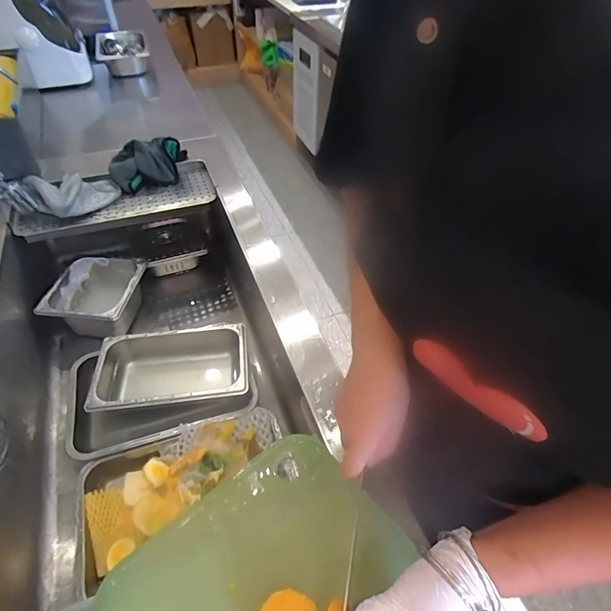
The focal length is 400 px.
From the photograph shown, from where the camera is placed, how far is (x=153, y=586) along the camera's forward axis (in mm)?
364

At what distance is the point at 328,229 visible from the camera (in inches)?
89.66

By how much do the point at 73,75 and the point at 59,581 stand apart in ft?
4.101

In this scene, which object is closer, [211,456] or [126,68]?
[211,456]

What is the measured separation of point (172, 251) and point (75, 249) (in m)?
0.213

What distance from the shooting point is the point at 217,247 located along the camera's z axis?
949 millimetres

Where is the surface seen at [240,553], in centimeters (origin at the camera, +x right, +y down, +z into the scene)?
(-6.3, 24.1, 39.2)

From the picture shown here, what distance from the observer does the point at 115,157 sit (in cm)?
87.1

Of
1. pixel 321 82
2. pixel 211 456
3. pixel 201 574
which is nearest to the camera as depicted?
pixel 201 574

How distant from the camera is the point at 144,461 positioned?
0.624m

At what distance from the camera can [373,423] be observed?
380 mm

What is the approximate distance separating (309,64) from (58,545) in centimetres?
223.4

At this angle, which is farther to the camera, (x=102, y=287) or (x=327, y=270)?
(x=327, y=270)

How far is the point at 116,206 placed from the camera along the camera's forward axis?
0.809 metres

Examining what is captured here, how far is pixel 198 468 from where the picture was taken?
588 mm

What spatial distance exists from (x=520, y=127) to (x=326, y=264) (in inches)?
65.62

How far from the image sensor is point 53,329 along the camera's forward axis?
0.777 m

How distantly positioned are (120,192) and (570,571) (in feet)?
2.906

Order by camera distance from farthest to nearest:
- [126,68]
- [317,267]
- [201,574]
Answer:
1. [317,267]
2. [126,68]
3. [201,574]

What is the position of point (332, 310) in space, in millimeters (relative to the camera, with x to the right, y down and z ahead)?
(113, 21, 1703)

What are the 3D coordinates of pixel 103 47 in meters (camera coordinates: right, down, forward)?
(-0.748, -0.954, 1.494)

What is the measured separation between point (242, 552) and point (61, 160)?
82.7cm

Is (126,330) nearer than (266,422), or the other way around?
(266,422)
